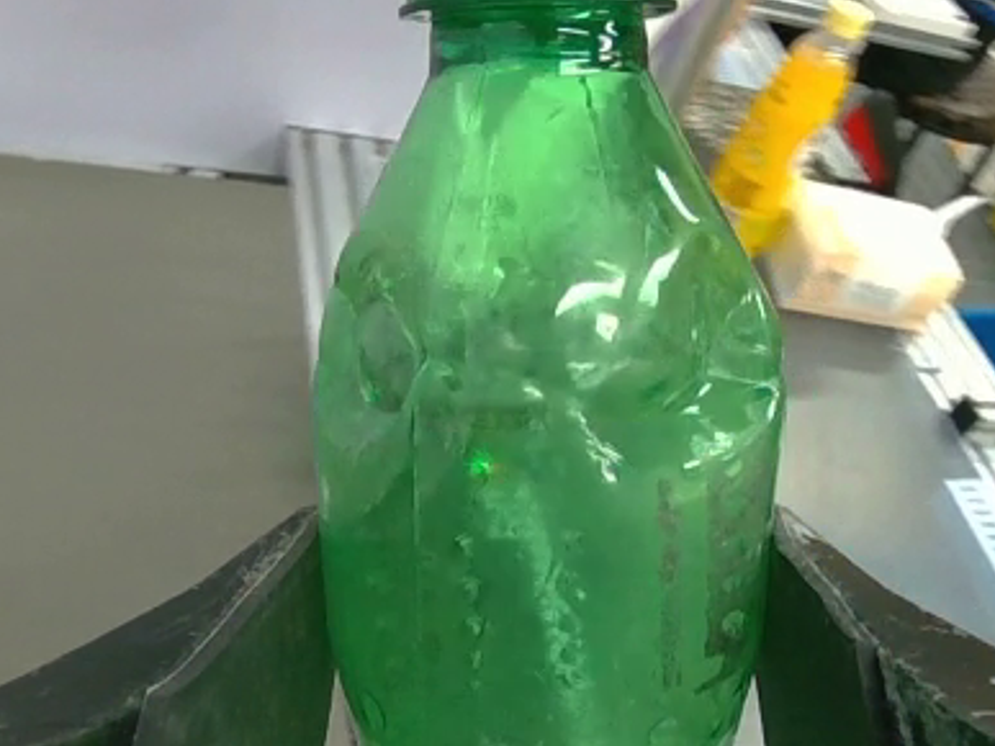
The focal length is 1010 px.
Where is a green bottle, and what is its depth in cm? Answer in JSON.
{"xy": [551, 407], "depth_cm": 10.4}
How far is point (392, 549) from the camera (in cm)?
11.5
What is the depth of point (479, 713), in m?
0.12
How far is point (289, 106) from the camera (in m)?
0.77
